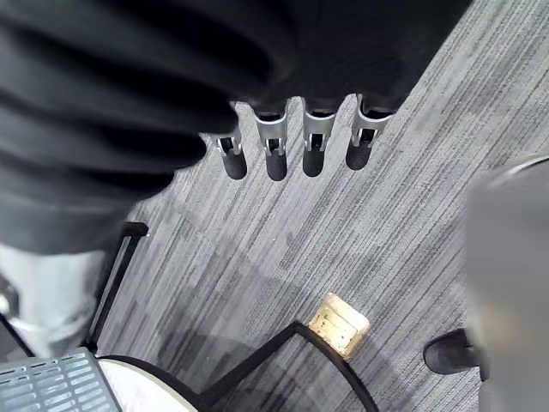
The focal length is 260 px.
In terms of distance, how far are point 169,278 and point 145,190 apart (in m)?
0.886

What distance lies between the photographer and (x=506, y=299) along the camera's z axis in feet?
0.590

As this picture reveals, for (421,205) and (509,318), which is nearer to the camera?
(509,318)

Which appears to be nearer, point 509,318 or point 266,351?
point 509,318

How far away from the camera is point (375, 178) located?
1.939 ft

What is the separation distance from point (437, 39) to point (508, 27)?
2.256ft

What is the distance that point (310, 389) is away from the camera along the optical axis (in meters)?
0.640

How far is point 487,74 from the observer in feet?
1.645

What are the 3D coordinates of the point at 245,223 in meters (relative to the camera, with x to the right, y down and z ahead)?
(-0.065, 0.021, 0.753)

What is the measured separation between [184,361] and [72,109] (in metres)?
0.969

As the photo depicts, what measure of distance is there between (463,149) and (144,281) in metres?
1.023

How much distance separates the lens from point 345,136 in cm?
62.7

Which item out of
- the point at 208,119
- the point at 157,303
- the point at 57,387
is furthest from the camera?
the point at 157,303

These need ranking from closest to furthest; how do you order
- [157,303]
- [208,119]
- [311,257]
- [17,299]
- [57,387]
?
[208,119], [17,299], [57,387], [311,257], [157,303]

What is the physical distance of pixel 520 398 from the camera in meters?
0.153

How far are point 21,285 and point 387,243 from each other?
59.5 cm

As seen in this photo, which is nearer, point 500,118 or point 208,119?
point 208,119

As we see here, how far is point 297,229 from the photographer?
67.7 cm

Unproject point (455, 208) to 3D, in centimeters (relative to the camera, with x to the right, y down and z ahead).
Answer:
(37.7, -1.6, 51.8)

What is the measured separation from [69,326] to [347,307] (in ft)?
1.881

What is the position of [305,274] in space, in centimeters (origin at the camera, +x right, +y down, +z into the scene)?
(9.7, 14.9, 66.0)

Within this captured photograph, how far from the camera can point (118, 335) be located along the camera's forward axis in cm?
100.7

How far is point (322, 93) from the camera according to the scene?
78mm
